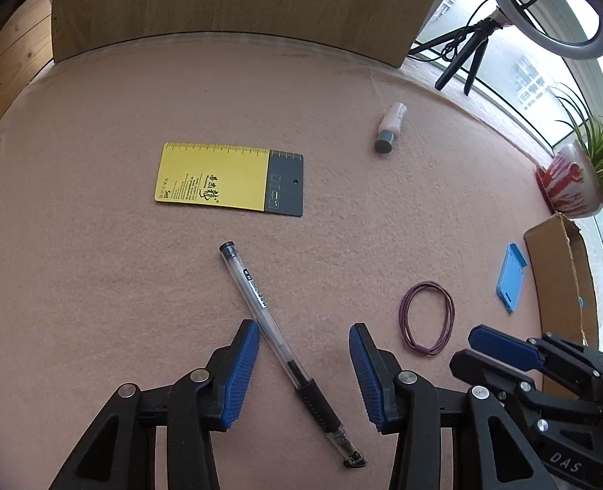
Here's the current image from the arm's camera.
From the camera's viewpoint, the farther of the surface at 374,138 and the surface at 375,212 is the surface at 374,138.
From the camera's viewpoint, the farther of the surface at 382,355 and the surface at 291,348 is the surface at 291,348.
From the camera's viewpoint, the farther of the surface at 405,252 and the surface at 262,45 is the surface at 262,45.
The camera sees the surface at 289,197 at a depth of 157 mm.
